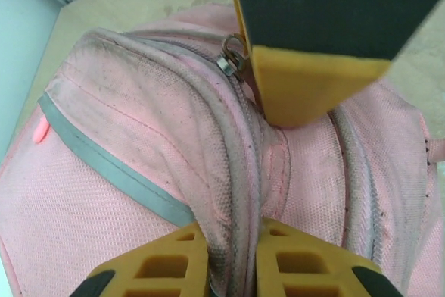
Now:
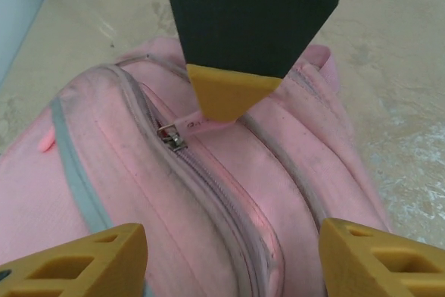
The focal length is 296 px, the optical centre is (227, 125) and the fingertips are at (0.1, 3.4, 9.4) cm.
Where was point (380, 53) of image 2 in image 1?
[438, 36]
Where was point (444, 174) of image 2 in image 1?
out of view
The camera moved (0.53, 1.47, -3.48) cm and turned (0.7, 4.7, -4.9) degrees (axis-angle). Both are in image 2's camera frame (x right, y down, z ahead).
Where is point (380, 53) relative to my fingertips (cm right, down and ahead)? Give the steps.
Same point in image 1: (438, 36)
Lens distortion: small
With the camera's turn undone = (438, 36) rotated by (-0.7, -4.7, 4.9) degrees = (409, 61)
Shift in x = 409 - 380 = 29 px
Pixels from centre = 409 - 227 = 182 px
Depth = (focal length * move right - pixels from centre * move ahead) / shift = (296 * 0.53 - 182 * (-3.48)) / 29 = (156.88 - (-633.36)) / 29 = 790.24 / 29 = 27.2 cm
Right of the camera ~ 14.2 cm
Down from the camera ~ -6.7 cm
From the fingertips = (right, down, depth) - fingertips = (14.2, -6.7, 27.2) - (0.1, 3.4, 9.4) = (14.1, -10.1, 17.8) cm
Would closing now pinch that exact spot? no
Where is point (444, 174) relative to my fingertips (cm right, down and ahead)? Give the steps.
Same point in image 1: out of view, so can't triangulate
Estimated depth ~ 20.5 cm
Right of the camera ~ 15.2 cm
Down from the camera ~ 3.5 cm
From the fingertips = (right, down, depth) - fingertips = (15.2, 3.5, 20.5) - (0.1, 3.4, 9.4) = (15.1, 0.1, 11.1) cm
Would closing now pinch that exact spot? no
